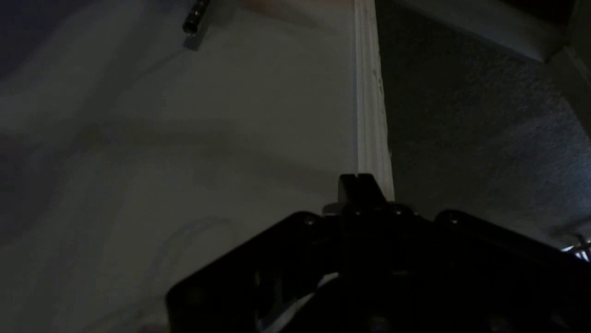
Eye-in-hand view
> So how far away from us is the wall near (259,107) in this picture (cm)? Round it. Digits only.
45
> Can you measure the spot at pixel (462,163) to the wall near (259,107) (cm)? Round it. Digits only.
147
> How far is the spot at pixel (93,253) located from the spot at pixel (235,121) (cm)? Round it. Digits only.
21
> What's the length of the vector from the spot at pixel (78,119) to the spot at pixel (85,152) (cm)? Round it. Digits only.
4
> Could you estimate how far the spot at pixel (24,32) is from the camera (cm)? Round it. Digits only.
38
